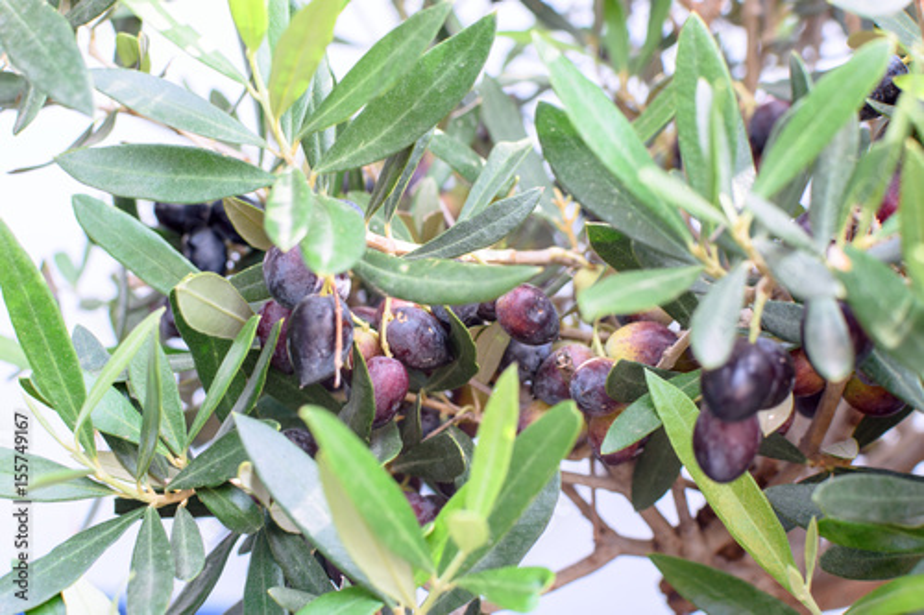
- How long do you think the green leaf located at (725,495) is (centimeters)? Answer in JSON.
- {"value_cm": 6.1}
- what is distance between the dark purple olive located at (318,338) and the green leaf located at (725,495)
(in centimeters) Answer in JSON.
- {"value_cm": 10.5}
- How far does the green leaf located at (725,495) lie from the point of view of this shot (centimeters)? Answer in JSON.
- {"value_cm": 26.3}
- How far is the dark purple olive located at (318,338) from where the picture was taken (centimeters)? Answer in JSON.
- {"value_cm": 25.5}
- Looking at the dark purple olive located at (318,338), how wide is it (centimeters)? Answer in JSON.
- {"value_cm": 1.5}
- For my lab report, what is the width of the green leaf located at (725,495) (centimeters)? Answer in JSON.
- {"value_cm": 1.2}
